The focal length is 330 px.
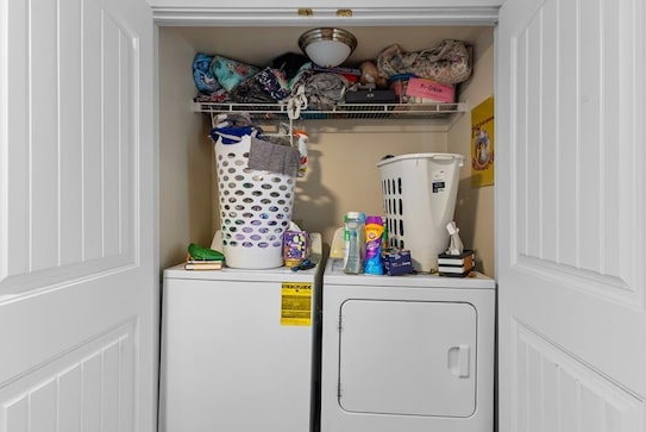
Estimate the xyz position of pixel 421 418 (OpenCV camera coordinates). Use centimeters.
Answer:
(38, 78, 128)

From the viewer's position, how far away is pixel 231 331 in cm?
134

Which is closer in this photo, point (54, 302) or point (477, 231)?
point (54, 302)

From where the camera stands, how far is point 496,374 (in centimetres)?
129

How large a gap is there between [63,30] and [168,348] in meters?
1.13

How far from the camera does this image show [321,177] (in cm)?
208

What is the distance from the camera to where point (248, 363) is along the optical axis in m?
1.34

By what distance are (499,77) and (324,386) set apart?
136 centimetres

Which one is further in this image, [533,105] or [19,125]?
[533,105]

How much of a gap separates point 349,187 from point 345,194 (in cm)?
5

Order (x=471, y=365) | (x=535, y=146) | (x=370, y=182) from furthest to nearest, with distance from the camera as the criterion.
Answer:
1. (x=370, y=182)
2. (x=471, y=365)
3. (x=535, y=146)

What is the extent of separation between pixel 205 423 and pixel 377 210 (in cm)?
139

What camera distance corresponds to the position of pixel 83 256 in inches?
36.2

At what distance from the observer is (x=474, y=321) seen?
4.15ft

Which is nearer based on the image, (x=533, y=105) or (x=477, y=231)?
(x=533, y=105)

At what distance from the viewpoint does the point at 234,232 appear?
56.5 inches

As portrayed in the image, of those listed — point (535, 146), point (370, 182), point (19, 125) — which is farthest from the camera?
point (370, 182)

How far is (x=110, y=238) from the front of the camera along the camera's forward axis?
1.03m

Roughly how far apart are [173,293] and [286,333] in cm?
49

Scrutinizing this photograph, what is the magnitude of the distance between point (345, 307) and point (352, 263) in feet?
0.59

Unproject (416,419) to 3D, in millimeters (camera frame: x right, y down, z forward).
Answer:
(363, 785, 1281)

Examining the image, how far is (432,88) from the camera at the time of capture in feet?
5.65

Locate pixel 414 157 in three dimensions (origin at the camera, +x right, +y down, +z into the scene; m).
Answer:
(0.39, -0.25, 1.40)
